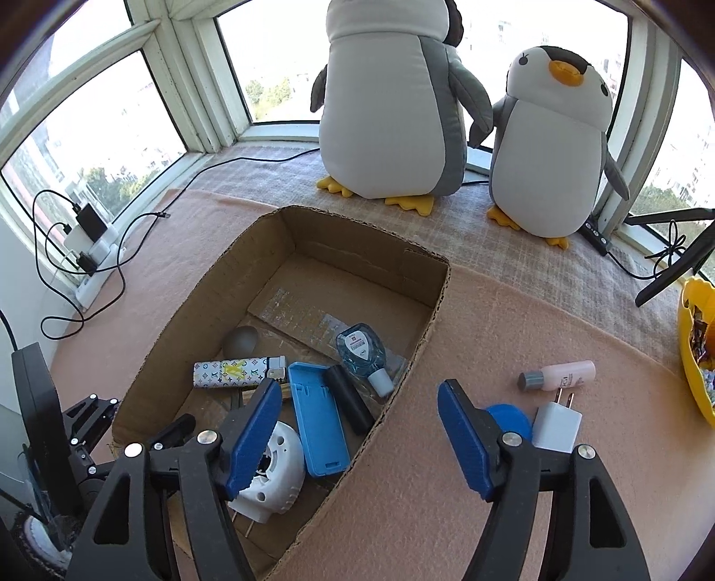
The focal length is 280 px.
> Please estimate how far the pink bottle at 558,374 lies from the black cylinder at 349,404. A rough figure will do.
about 16 cm
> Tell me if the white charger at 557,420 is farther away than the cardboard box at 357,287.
no
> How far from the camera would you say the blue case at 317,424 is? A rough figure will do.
about 17 cm
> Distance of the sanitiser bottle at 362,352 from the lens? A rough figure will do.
about 19 cm
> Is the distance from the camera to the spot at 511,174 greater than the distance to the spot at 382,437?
yes
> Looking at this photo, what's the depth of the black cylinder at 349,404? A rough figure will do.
about 18 cm
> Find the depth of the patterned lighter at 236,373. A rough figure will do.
about 20 cm
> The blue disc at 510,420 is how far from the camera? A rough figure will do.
about 16 cm
